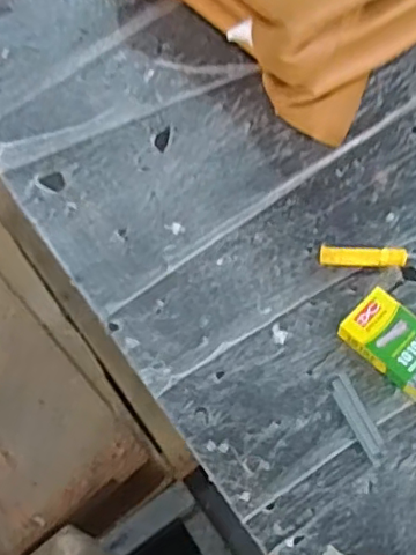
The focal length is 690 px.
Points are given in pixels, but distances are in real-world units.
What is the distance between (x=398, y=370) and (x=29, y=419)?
89.1 centimetres

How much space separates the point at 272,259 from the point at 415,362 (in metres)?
0.24

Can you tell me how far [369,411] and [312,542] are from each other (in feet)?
0.56

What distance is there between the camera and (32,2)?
112.5cm

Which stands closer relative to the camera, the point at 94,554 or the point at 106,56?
the point at 106,56

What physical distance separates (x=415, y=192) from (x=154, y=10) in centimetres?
50.7

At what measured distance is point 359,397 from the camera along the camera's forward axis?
0.84 metres

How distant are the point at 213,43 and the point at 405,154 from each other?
0.34 m

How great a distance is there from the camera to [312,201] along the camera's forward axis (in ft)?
3.11

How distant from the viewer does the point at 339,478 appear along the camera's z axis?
811mm

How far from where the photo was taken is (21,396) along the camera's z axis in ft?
4.85

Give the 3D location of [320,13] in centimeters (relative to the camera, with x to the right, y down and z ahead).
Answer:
(14.8, -34.3, 89.1)

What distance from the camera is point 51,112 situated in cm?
104.4

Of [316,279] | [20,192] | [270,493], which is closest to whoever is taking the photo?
[270,493]

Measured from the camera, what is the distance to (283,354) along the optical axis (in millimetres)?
874

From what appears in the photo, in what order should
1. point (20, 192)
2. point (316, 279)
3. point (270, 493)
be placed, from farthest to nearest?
point (20, 192) → point (316, 279) → point (270, 493)

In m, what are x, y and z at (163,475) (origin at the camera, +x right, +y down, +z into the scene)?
(-0.092, 0.422, 1.459)

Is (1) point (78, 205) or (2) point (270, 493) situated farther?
(1) point (78, 205)

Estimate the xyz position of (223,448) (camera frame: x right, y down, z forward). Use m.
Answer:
(0.020, 0.209, 0.836)

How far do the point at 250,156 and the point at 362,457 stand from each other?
1.476 ft

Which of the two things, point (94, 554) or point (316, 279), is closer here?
point (316, 279)

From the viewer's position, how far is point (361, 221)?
93.6 cm

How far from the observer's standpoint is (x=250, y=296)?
907mm
